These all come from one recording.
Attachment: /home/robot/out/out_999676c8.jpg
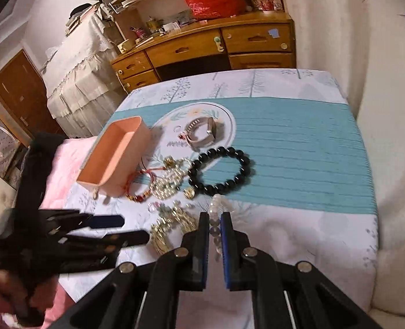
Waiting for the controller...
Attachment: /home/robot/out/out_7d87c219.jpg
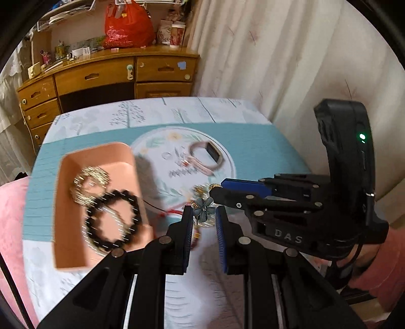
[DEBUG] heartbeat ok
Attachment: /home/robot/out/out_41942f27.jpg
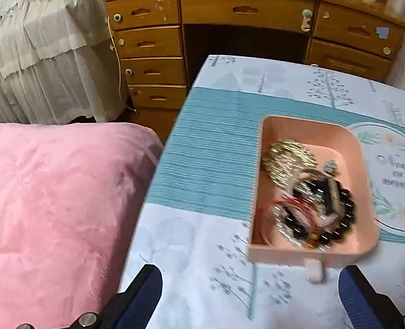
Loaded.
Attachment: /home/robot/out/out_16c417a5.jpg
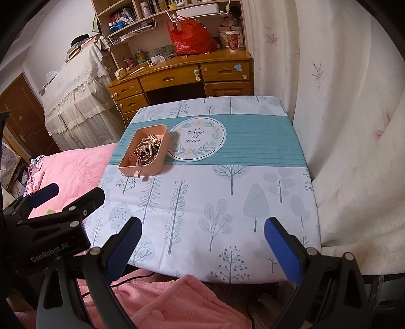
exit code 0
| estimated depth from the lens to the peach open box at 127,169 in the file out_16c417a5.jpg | 422 mm |
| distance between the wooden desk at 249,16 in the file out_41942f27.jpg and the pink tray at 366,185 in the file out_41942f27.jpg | 810 mm |
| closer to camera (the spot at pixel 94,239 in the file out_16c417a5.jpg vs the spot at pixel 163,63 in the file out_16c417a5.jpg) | The spot at pixel 94,239 in the file out_16c417a5.jpg |
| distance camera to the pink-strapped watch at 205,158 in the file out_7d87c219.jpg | 295 mm |
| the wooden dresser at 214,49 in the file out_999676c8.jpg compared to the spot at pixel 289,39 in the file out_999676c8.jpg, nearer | The spot at pixel 289,39 in the file out_999676c8.jpg |
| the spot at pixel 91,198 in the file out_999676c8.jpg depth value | 340 mm |
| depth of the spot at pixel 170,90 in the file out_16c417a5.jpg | 1059 mm |
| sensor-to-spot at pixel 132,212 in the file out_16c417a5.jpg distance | 381 mm |
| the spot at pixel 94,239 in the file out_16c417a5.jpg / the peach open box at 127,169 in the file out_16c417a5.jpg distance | 241 mm |
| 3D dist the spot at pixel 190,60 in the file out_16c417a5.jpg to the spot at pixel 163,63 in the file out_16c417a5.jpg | 249 mm |
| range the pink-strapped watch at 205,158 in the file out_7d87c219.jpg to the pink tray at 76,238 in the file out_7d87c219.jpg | 261 mm |
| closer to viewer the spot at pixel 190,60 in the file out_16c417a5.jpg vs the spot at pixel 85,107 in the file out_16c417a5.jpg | The spot at pixel 190,60 in the file out_16c417a5.jpg |
